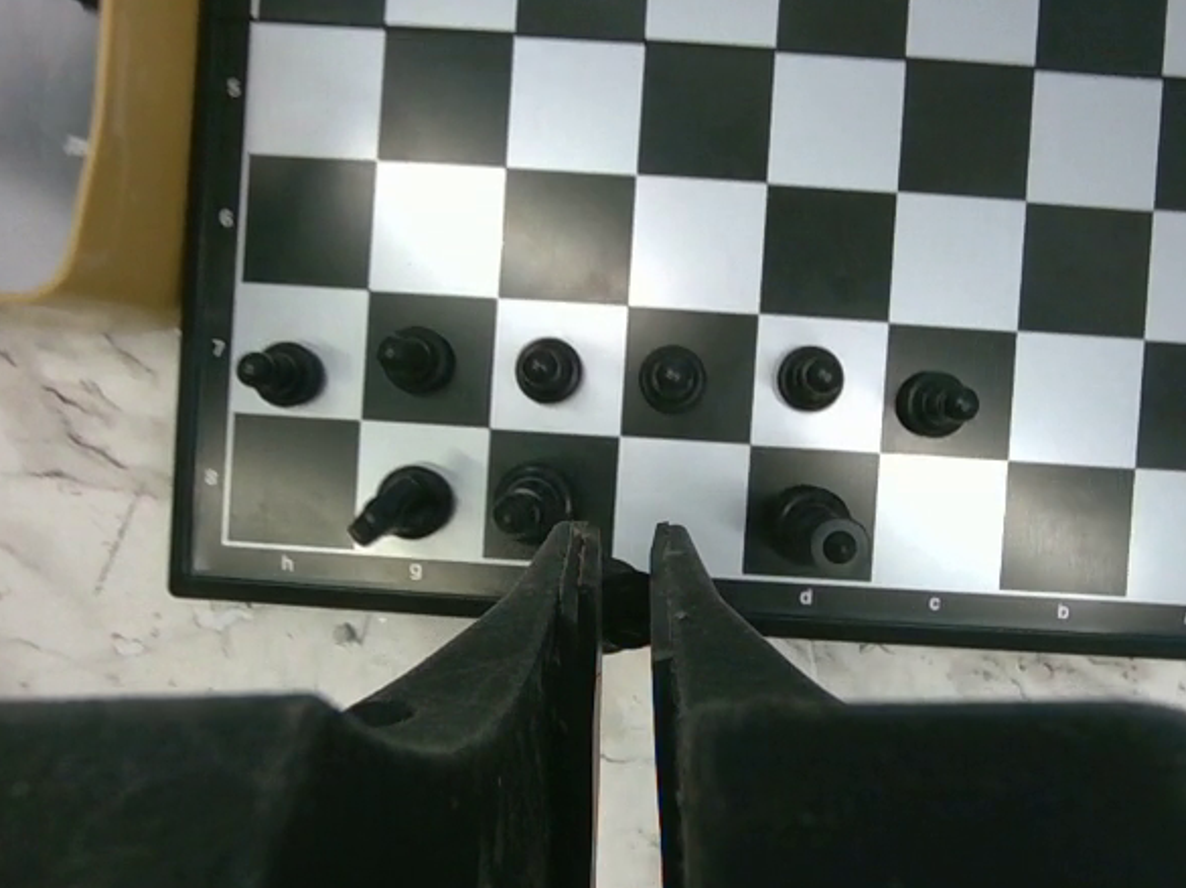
width of the black pawn near 280,367: 0.6 inches.
depth of the board: 8.4 inches.
